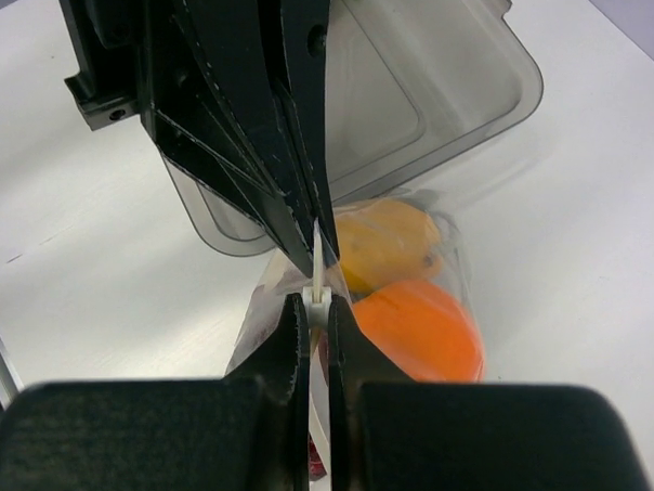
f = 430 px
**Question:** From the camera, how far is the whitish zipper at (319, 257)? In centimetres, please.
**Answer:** 14.6 centimetres

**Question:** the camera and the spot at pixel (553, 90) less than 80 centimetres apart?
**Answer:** yep

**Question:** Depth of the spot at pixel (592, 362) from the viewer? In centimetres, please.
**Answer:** 37.3 centimetres

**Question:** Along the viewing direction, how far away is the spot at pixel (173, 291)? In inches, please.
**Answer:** 15.4 inches

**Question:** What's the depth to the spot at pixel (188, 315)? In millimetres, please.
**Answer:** 386 millimetres

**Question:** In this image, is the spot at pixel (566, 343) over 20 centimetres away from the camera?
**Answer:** yep

